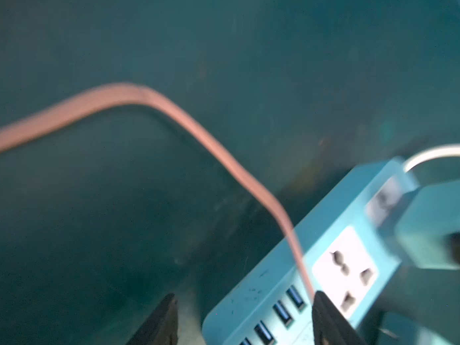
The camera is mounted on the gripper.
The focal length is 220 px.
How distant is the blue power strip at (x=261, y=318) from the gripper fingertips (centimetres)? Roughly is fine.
The blue power strip at (x=261, y=318) is 2 cm away.
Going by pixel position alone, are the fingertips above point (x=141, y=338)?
Yes.
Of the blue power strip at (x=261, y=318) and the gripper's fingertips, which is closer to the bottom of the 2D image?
The blue power strip at (x=261, y=318) is nearer the bottom of the 2D image than the gripper's fingertips.
